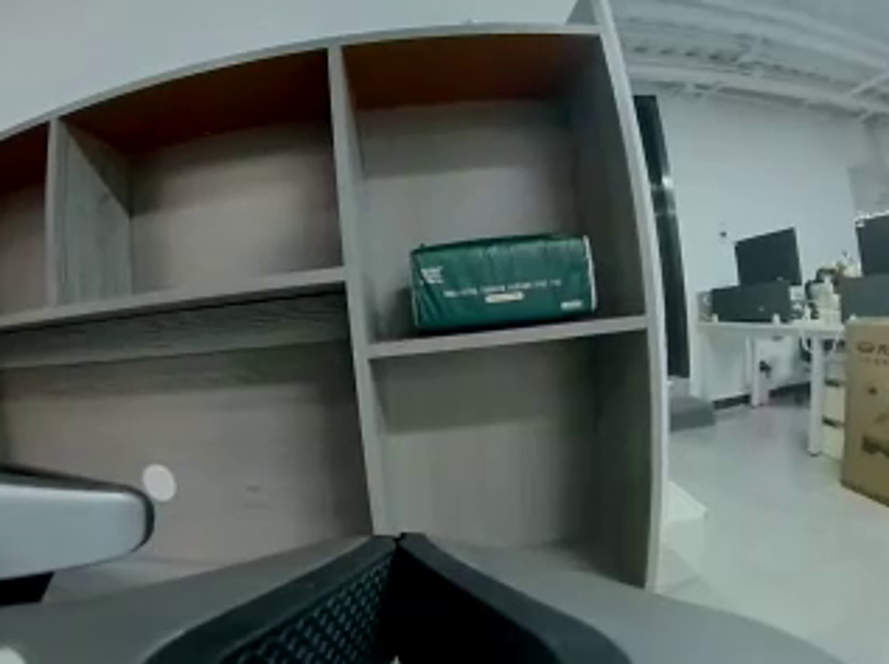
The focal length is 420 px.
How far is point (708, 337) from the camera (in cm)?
299.7
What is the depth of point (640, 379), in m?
0.35
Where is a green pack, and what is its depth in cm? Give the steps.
Position in the image: (503, 284)
Opposite edges: (409, 291), (594, 274)
Size in the image = √((594 - 409)² + (291 - 274)²) = 186 px
Real size ≈ 16.5 cm
Depth = focal length × real size / size in the image = 420 × 16.5 / 186 = 37.3 cm
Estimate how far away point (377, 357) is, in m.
0.35
